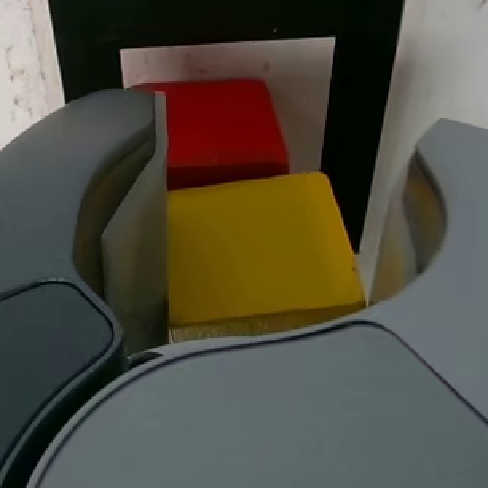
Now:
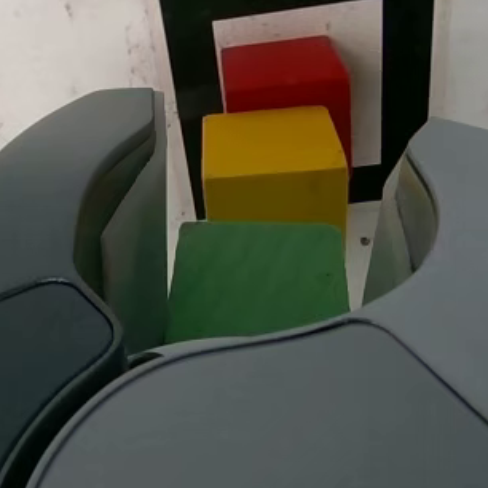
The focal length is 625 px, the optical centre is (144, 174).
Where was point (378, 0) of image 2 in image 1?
[330, 40]
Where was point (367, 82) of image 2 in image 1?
[306, 133]
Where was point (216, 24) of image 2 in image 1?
[124, 54]
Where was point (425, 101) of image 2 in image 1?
[372, 161]
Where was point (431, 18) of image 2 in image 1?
[390, 66]
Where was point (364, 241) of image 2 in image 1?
hidden
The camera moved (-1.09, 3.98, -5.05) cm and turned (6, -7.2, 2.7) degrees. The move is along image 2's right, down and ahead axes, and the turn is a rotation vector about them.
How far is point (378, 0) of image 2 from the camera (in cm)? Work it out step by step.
Match in image 1: (330, 40)
Lens distortion: small
Without the rotation = (330, 40) rotated by (-6, 7.2, -2.7) degrees = (410, 92)
Parallax in y = 92 − 0 = 92 px
Pixels from centre = 92 − 174 = -82 px
Depth = (focal length × move down − pixels from centre × move ahead) / parallax = (625 × 3.98 − (-82) × (-5.05)) / 92 = (2487.5 − 414.1) / 92 = 2073.4 / 92 = 22.5 cm
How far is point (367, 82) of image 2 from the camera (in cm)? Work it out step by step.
Match in image 1: (306, 133)
Lens distortion: small
Without the rotation = (306, 133) rotated by (-6, 7.2, -2.7) degrees = (392, 188)
Parallax in y = 188 − 82 = 106 px
Pixels from centre = 188 − 174 = 14 px
Depth = (focal length × move down − pixels from centre × move ahead) / parallax = (625 × 3.98 − 14 × (-5.05)) / 106 = (2487.5 − (-70.7)) / 106 = 2558.2 / 106 = 24.1 cm
